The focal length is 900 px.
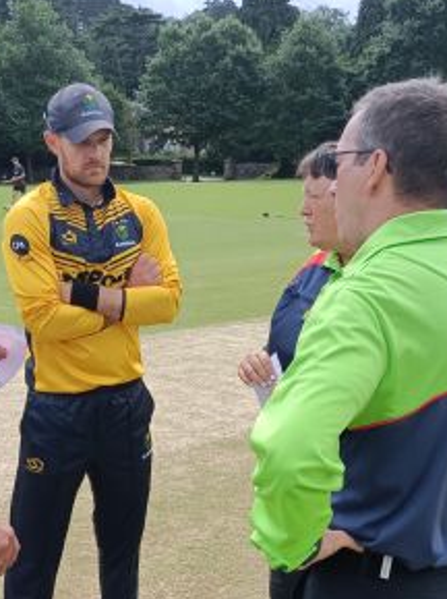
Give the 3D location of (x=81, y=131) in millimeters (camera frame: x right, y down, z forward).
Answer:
(-577, -673, 3690)

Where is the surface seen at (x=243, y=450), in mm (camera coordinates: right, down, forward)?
(162, 1241, 7332)

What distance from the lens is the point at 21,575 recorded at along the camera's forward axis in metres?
3.69

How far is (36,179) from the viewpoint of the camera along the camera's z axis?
66093 millimetres

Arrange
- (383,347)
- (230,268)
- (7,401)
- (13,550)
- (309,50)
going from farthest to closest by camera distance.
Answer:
(309,50), (230,268), (7,401), (13,550), (383,347)

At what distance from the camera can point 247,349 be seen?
1109cm

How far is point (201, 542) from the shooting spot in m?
5.52

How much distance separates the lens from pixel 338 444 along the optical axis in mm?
1940

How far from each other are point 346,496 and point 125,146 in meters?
69.7

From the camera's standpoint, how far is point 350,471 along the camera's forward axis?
2.14 metres

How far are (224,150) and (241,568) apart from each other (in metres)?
72.7

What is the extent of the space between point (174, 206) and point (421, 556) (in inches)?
1543

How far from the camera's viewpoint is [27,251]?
3752 millimetres

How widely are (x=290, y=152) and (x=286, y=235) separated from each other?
4572cm

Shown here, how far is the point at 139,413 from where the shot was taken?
153 inches

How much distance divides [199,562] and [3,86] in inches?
2656

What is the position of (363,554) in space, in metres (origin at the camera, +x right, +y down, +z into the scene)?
(0.33, 0.60, 2.10)

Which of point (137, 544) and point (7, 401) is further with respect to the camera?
point (7, 401)

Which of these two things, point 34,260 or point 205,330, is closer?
point 34,260

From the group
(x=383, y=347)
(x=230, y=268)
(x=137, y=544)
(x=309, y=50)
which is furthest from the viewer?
(x=309, y=50)

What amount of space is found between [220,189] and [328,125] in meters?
23.7

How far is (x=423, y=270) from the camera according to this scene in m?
2.07
